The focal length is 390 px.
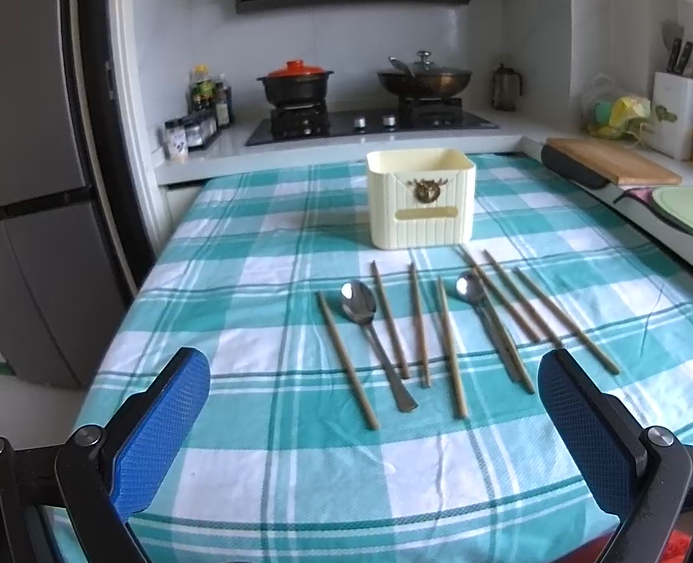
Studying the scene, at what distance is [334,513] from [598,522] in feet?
0.698

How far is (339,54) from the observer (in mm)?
1320

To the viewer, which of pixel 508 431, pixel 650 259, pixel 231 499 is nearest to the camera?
pixel 231 499

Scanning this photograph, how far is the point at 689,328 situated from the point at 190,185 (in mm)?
1122

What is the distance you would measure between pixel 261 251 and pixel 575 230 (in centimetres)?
55.0

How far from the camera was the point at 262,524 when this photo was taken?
0.851 ft

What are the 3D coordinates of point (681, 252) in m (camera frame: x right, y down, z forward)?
(0.547, -0.031, 0.470)

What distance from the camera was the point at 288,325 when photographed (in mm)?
473

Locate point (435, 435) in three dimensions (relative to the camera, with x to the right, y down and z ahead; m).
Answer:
(0.076, 0.138, 0.322)

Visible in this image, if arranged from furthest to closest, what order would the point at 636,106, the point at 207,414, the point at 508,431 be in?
the point at 636,106 → the point at 207,414 → the point at 508,431

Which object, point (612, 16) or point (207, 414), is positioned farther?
point (612, 16)

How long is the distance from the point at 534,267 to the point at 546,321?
127 mm

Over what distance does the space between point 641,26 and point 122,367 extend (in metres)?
1.475

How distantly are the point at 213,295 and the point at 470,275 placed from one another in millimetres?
351

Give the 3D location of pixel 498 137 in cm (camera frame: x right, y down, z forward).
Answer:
(42.0, -39.4, 97.7)

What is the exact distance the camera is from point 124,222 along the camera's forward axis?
3.090 ft

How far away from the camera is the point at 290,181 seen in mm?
913

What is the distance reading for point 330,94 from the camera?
1399 mm

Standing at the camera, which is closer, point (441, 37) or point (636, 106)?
point (636, 106)

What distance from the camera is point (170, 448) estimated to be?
9.0cm

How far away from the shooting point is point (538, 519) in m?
0.239

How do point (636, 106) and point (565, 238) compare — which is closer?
point (565, 238)

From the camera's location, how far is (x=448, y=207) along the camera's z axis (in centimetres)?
56.9
